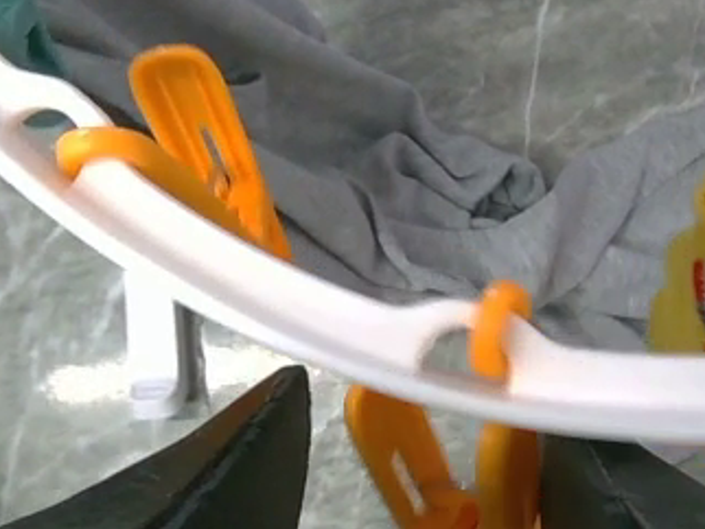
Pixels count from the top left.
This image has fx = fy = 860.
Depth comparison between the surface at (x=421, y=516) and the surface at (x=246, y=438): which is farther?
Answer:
It's the surface at (x=421, y=516).
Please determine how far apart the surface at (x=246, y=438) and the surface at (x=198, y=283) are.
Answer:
Around 20 mm.
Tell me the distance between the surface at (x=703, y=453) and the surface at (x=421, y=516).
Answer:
That's roughly 389 mm.
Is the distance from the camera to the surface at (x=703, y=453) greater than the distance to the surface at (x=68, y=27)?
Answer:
yep
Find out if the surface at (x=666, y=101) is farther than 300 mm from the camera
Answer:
yep
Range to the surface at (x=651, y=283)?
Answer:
Depth: 471 mm.
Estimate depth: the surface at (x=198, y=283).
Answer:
I'd say 109 mm.
